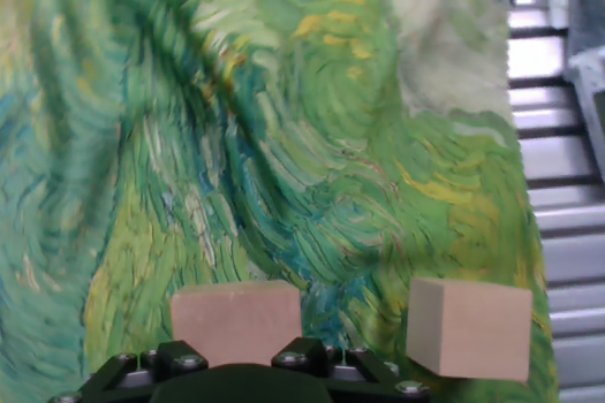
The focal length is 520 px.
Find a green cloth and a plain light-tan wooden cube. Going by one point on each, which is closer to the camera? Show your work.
Green cloth: at (169, 143), depth ≈ 38.4 cm
Plain light-tan wooden cube: at (469, 324), depth ≈ 33.6 cm
Comparison: 33.6 < 38.4
Closer to the camera: plain light-tan wooden cube
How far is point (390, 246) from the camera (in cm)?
37.4
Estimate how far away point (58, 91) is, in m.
0.38
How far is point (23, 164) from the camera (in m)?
0.37
